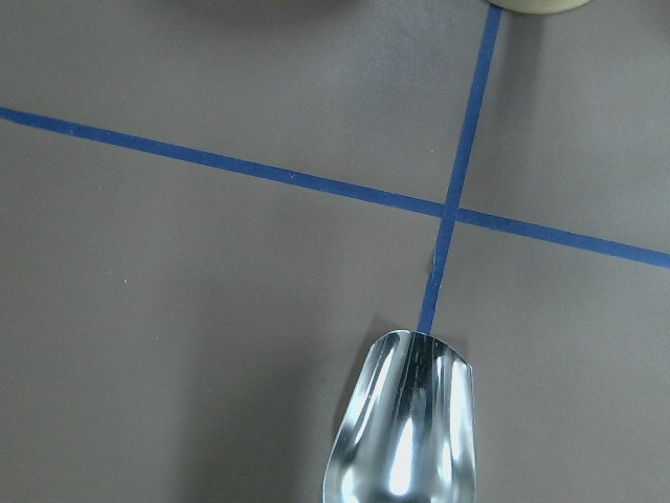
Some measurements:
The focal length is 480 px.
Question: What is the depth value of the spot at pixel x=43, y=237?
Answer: 0.355 meters.

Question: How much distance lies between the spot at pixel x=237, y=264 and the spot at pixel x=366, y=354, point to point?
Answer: 0.114 meters.

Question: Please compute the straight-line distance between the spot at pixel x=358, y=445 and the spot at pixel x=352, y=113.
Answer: 0.232 meters.

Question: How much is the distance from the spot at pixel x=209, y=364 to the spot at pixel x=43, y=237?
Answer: 0.155 meters.

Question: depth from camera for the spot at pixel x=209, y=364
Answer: 0.348 meters.

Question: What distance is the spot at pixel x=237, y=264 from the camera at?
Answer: 0.352 meters.

